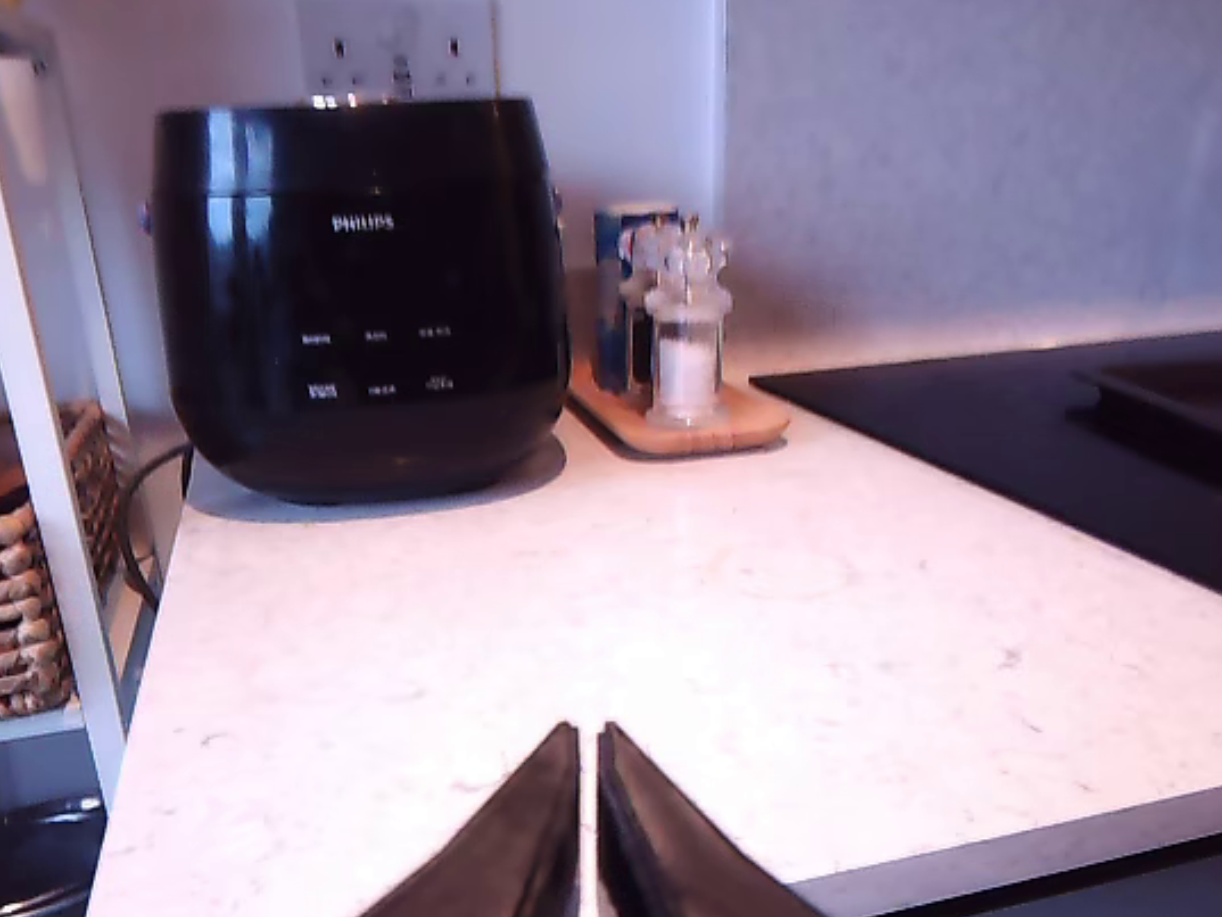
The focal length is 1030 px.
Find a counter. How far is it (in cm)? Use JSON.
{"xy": [692, 647], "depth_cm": 43.1}
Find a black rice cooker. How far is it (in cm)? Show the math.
Position in the image: (362, 296)
Edges: (162, 315), (561, 280)
Span in the image = √((561 − 162)² + (315 − 280)²) = 401 px
Real span ≈ 22.1 cm
Distance from the camera = focal length × real span / span in the image = 1030 × 22.1 / 401 = 56.8 cm
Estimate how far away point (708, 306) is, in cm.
69.8
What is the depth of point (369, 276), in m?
0.545
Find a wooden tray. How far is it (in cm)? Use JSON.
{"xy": [699, 438], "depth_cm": 70.1}
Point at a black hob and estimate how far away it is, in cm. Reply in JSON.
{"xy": [1102, 442], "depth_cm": 71.0}
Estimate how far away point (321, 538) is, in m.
0.577
